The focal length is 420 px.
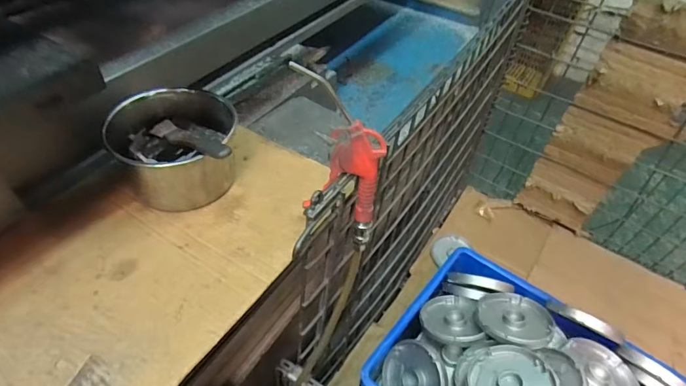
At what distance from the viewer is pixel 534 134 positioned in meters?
1.249

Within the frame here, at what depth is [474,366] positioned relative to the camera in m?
0.743

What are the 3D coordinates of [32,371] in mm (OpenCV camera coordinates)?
(-279, 161, 380)

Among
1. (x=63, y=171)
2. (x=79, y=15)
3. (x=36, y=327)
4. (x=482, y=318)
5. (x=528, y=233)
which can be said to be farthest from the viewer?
(x=528, y=233)

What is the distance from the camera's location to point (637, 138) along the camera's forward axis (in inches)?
42.99

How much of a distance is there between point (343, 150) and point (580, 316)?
2.085ft

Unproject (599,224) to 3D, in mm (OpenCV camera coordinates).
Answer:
(798, 99, 1310)

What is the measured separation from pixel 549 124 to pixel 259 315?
98.5cm

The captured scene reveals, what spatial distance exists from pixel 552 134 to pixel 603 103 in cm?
15.7

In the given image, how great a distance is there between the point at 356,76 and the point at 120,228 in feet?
2.221

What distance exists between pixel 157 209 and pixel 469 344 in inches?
23.73

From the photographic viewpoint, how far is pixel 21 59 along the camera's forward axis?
0.414 metres

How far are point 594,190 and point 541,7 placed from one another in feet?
1.822

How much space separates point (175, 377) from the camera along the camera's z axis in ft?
1.260

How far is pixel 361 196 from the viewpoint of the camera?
49.7 centimetres

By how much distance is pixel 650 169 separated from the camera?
1136 mm

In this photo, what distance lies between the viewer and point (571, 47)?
1061mm

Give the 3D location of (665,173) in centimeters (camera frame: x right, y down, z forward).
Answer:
(85.9, -5.3, 112.4)

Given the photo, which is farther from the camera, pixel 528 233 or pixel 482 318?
pixel 528 233

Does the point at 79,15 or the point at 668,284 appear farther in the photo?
the point at 668,284

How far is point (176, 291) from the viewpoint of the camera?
443 millimetres

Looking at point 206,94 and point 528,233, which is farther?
point 528,233

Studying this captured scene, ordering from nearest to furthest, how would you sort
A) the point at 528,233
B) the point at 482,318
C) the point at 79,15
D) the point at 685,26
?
1. the point at 79,15
2. the point at 482,318
3. the point at 685,26
4. the point at 528,233
